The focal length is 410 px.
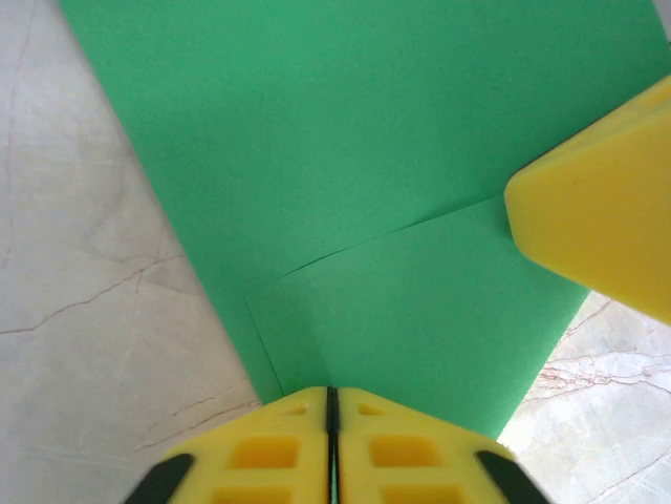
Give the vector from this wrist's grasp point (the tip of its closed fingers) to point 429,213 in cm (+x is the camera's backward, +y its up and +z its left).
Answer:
(-0.2, 4.4, -2.2)

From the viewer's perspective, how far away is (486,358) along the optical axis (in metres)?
0.106

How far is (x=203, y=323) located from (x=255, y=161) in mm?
34

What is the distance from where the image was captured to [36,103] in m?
0.068

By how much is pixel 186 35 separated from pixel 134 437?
0.255 ft

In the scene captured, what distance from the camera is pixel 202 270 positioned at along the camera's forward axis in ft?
0.264

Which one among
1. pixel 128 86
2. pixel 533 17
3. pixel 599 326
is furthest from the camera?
pixel 599 326

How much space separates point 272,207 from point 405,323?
1.62 inches

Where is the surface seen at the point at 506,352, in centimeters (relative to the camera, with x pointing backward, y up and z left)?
(-10.8, -2.6, -4.7)

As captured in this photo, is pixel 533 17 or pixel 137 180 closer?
pixel 137 180

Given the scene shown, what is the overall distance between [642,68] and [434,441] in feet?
0.370

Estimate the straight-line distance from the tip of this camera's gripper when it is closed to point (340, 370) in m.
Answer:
0.009

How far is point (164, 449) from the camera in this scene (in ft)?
0.278

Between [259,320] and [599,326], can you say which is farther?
[599,326]

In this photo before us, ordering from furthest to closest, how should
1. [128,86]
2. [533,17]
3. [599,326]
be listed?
[599,326], [533,17], [128,86]

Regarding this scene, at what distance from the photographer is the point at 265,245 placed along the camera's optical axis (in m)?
0.083

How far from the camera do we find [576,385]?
122mm

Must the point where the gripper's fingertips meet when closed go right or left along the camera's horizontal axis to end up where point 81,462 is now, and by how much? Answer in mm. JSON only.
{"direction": "left", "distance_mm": 49}

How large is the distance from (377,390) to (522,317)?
4.4cm

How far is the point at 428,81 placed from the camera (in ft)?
0.293

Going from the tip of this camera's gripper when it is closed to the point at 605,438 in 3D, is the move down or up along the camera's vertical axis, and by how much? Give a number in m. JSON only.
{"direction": "down", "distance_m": 0.024}

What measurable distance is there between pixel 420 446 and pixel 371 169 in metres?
0.054

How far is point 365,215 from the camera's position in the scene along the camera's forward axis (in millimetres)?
90

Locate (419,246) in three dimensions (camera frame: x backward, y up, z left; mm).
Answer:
(-94, 2, -21)

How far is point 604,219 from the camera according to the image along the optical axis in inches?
2.34

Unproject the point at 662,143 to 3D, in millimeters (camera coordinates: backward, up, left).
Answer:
(-49, 13, -40)
